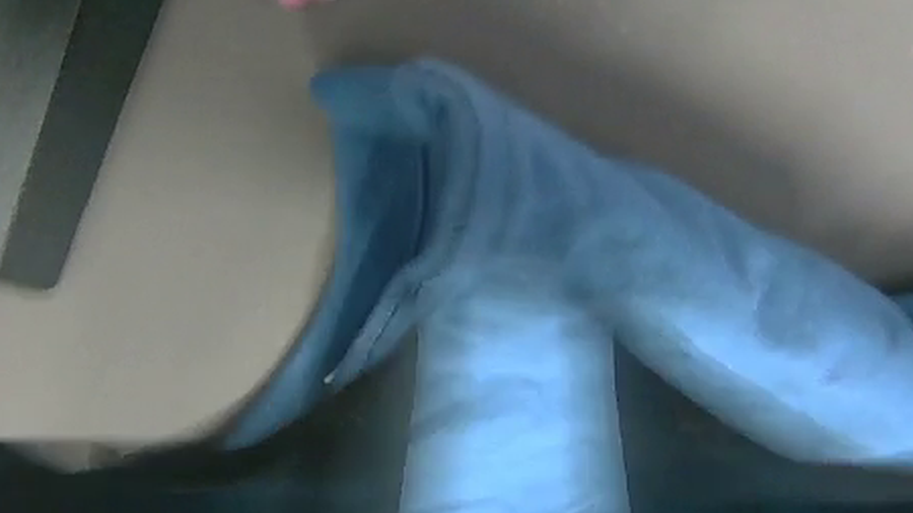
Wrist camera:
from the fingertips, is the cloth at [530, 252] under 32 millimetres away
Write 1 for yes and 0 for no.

1

